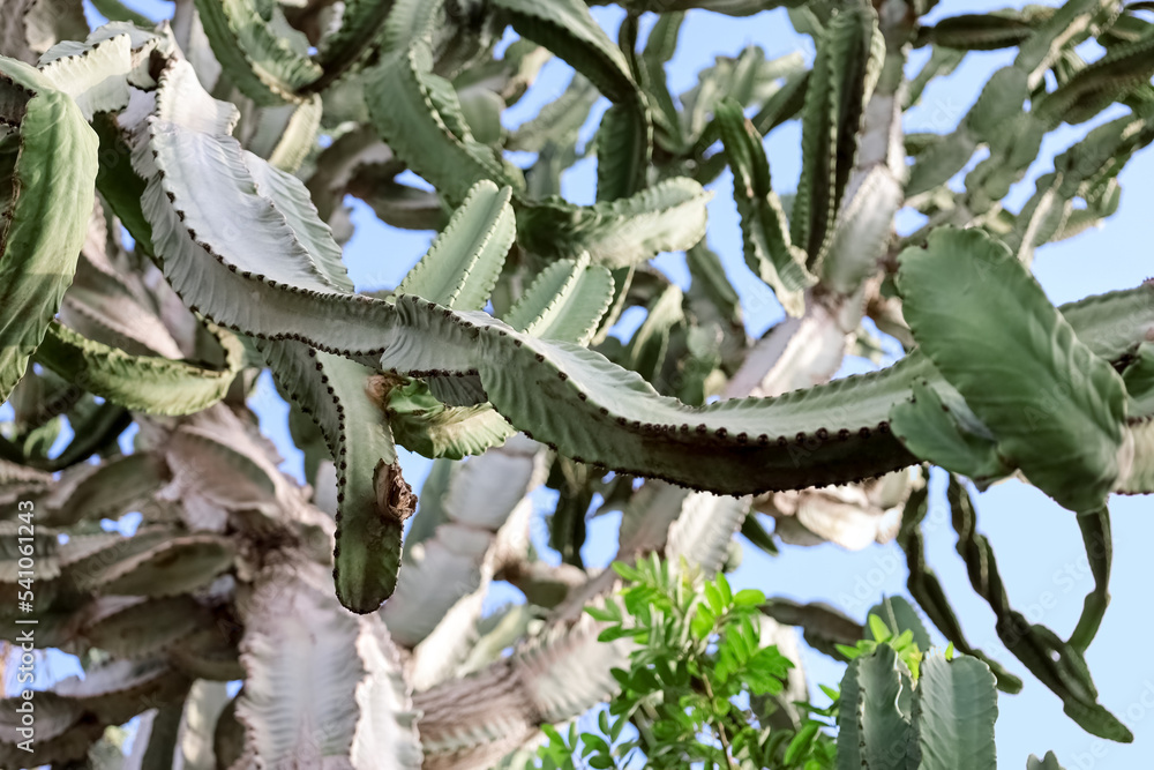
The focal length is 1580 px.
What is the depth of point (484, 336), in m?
1.201
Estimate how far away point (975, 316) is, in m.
1.044
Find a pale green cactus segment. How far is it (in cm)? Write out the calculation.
Pixel: (1018, 365)
Opposite edges: (928, 243), (1110, 487)
Size in pixels = √((1110 − 928)² + (487 − 243)²) = 304 px
Physical size ≈ 20.0 cm
Depth = focal length × physical size / size in pixels = 1580 × 20.0 / 304 = 103.9 cm
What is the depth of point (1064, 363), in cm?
103.2
